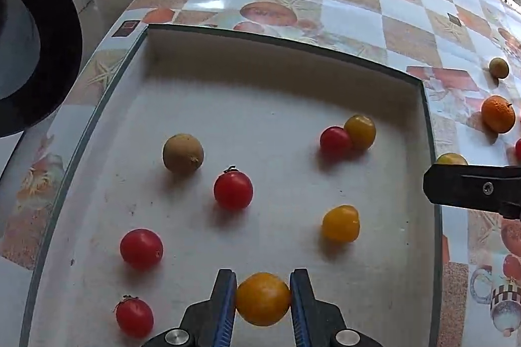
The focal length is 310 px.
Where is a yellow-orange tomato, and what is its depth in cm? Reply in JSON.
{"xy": [261, 296], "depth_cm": 10.9}
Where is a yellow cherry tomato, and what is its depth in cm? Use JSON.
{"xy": [339, 223], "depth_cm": 16.5}
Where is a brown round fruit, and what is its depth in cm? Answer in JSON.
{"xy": [183, 153], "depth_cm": 16.4}
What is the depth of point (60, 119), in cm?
19.7
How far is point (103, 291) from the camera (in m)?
0.15
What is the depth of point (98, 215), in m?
0.17
